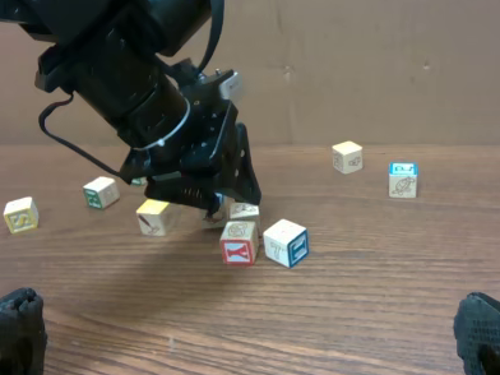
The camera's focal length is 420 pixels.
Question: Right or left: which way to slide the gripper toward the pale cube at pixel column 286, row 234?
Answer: Right

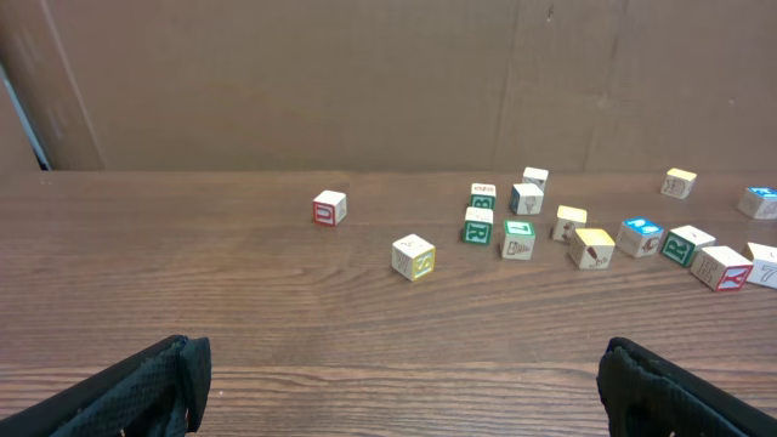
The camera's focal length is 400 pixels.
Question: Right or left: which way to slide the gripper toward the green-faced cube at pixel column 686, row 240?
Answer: Right

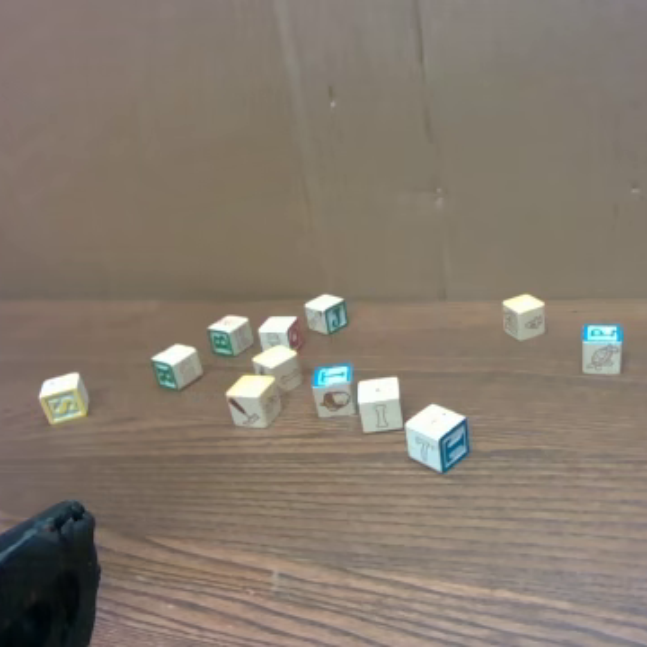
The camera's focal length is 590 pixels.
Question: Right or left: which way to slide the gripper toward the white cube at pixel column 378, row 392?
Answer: Left

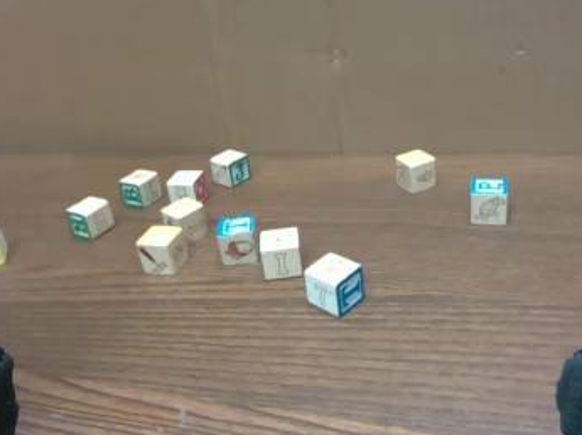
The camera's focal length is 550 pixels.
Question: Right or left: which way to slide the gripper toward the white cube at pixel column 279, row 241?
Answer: Left

